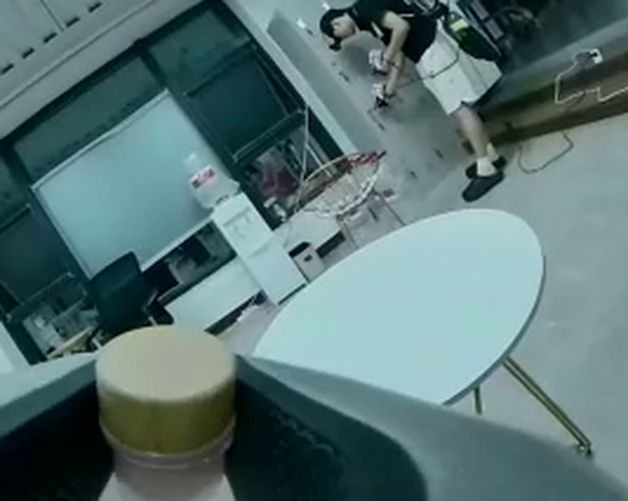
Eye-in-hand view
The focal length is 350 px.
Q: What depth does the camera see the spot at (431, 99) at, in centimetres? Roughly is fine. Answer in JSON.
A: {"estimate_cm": 285}
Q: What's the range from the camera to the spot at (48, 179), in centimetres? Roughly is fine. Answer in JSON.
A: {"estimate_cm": 257}
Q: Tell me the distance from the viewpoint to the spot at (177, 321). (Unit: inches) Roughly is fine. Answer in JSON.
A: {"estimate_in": 111}
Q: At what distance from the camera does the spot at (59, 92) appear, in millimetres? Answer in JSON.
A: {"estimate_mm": 2479}
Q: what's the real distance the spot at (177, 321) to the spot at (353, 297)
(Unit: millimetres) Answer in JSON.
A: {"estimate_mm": 2412}
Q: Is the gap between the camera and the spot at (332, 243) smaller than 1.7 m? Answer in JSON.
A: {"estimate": false}
